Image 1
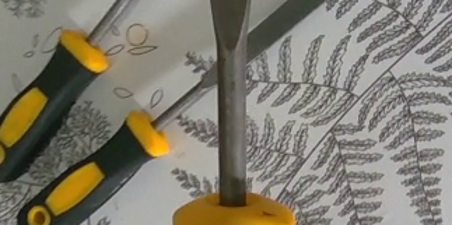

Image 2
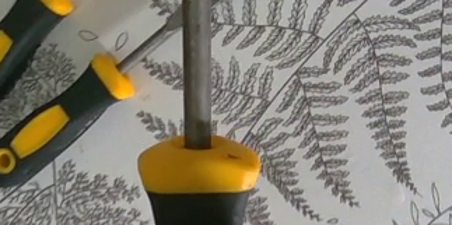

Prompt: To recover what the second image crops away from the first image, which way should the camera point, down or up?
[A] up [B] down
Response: [A] up

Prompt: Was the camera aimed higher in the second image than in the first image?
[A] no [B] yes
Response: [A] no

